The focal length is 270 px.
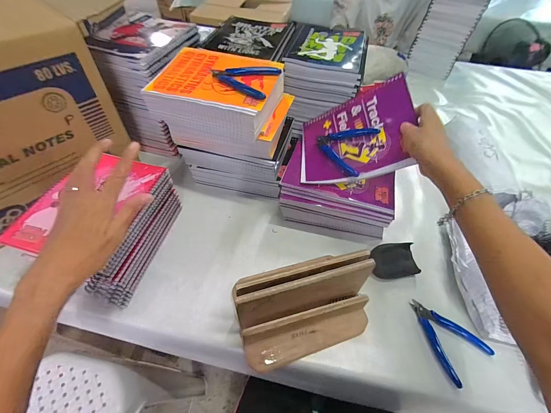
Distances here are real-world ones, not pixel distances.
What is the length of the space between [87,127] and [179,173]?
18.9cm

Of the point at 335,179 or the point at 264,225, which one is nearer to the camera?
the point at 335,179

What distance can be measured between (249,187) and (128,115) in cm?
30.5

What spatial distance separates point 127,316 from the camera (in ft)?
1.392

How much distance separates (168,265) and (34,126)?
1.004ft

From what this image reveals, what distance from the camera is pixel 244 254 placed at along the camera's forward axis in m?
0.503

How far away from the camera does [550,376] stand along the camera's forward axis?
0.792 feet

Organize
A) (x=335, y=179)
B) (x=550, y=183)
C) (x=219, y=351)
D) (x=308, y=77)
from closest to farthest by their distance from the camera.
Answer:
1. (x=219, y=351)
2. (x=335, y=179)
3. (x=308, y=77)
4. (x=550, y=183)

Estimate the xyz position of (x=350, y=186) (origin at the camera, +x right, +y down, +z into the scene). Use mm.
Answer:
(133, -36, 478)

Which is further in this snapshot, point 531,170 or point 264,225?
point 531,170

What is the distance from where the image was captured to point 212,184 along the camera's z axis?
0.593 m

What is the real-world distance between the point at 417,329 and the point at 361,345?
0.096 metres

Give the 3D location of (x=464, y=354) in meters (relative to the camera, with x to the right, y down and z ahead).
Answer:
(0.286, 0.224, 0.406)

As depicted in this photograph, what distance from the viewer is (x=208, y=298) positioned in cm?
44.6

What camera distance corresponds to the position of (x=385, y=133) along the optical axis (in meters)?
0.444

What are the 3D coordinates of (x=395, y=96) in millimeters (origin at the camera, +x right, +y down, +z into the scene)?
(196, -179, 436)

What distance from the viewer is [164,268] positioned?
471 mm

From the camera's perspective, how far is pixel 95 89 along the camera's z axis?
45.3 cm

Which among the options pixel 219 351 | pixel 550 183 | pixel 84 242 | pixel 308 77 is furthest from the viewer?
pixel 550 183

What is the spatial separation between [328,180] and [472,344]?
0.341m

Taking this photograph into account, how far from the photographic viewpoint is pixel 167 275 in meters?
0.465

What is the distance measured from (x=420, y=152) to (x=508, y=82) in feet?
3.325
